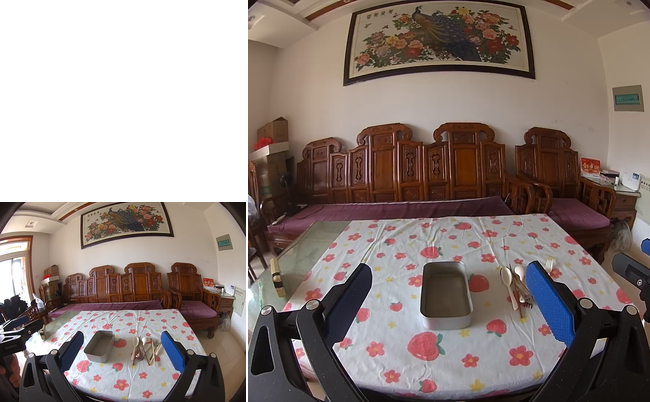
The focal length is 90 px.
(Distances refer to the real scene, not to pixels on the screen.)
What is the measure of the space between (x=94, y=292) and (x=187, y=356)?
1.797 m

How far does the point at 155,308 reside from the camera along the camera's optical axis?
118.2 cm

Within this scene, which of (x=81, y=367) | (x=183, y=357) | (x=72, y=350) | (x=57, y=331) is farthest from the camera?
(x=57, y=331)

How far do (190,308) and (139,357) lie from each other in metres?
1.013

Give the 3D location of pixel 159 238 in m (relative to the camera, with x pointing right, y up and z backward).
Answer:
(0.644, 1.152, -1.237)

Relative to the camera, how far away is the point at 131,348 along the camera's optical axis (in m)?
0.479

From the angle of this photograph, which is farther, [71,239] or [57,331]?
[71,239]

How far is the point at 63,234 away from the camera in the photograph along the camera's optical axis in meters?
1.528

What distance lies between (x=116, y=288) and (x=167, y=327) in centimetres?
118.3

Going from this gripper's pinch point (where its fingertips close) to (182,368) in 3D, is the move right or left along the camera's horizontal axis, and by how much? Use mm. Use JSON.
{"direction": "right", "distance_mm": 51}

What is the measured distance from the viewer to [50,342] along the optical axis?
1.751ft

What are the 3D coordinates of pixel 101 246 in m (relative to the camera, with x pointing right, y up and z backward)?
(-0.394, 1.120, -1.508)

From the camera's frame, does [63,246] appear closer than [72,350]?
No

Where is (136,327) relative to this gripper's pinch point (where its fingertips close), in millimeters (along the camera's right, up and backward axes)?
(100, -118, -543)

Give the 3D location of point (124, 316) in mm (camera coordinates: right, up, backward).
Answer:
(16, -94, -860)

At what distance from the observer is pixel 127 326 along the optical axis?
0.694 meters

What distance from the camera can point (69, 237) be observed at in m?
1.539

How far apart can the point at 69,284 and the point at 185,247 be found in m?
2.463

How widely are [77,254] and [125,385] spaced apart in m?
2.211

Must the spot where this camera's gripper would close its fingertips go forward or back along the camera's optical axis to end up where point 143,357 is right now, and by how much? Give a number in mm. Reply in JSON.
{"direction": "forward", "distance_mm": 275}

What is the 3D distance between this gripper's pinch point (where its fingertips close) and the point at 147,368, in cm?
33.7

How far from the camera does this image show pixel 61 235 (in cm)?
154.4

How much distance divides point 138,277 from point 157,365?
1.378 m

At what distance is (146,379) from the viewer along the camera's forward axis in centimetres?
28.8

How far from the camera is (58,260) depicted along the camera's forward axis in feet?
5.878

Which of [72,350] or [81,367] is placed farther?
[81,367]

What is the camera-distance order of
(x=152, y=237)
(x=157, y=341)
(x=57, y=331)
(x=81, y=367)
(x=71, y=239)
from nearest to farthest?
1. (x=81, y=367)
2. (x=157, y=341)
3. (x=57, y=331)
4. (x=152, y=237)
5. (x=71, y=239)
